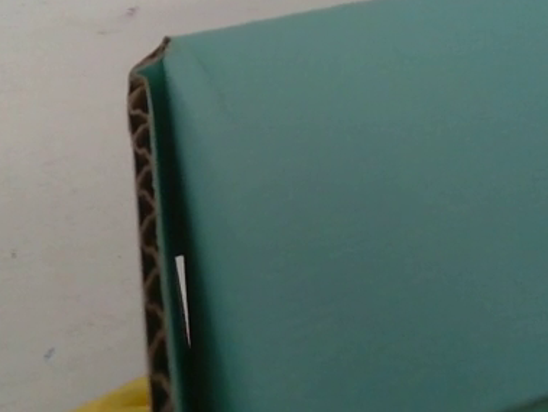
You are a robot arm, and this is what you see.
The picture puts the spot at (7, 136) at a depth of 0.14 m.
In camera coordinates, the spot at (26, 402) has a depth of 0.12 m.
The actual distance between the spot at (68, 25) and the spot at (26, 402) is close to 0.10 m.
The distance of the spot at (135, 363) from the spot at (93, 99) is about 0.07 m.
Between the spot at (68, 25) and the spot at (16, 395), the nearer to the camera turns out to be the spot at (16, 395).
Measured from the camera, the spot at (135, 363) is 0.13 m away.
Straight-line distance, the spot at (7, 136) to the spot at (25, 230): 0.03 m.
